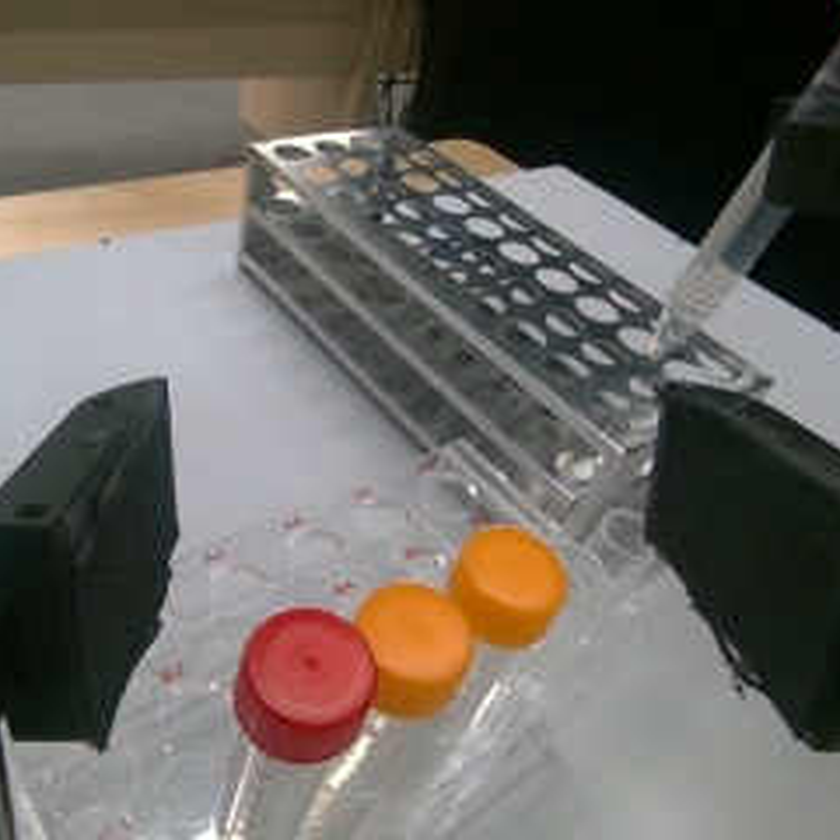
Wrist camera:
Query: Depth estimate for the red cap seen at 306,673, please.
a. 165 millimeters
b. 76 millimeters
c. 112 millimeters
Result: c
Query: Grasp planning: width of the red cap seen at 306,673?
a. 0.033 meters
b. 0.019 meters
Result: b
